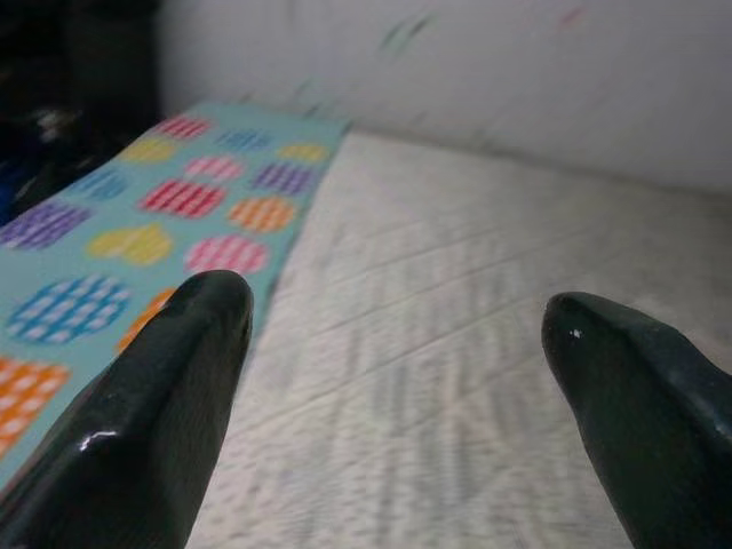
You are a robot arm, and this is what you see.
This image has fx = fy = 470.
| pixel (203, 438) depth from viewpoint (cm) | 7.5 |
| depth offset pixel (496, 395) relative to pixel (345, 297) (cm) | -12.8 |
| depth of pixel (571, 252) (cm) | 97.5 |
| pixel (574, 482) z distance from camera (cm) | 52.3 |
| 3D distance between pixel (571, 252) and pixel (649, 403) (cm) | 98.5 |
